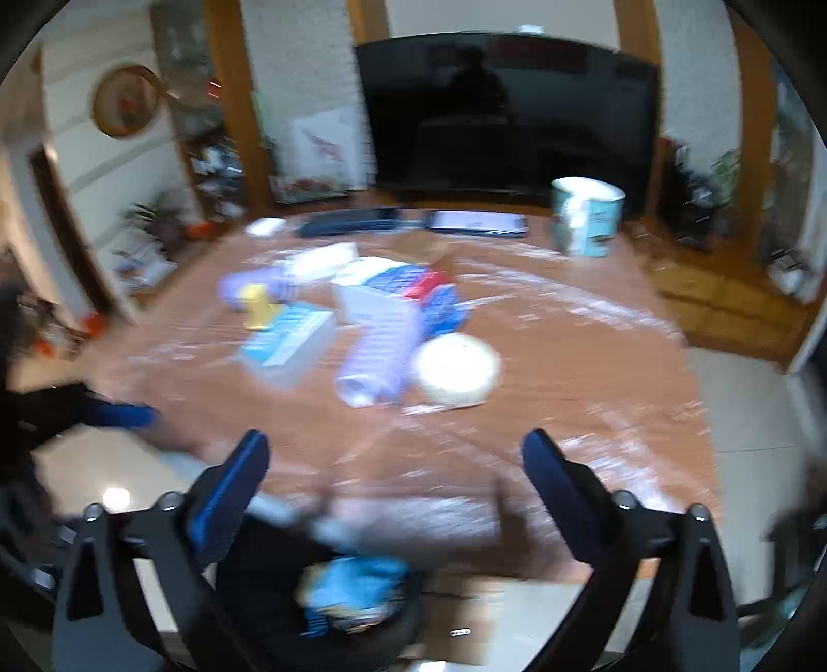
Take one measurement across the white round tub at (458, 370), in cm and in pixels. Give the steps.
Actual size ≈ 5.6 cm
Edge pixels: (446, 408), (466, 334)
Size in pixels = √((466 − 446)² + (408 − 334)²) = 77 px
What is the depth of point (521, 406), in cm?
21.0
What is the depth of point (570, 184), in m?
0.318
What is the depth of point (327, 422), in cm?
22.4
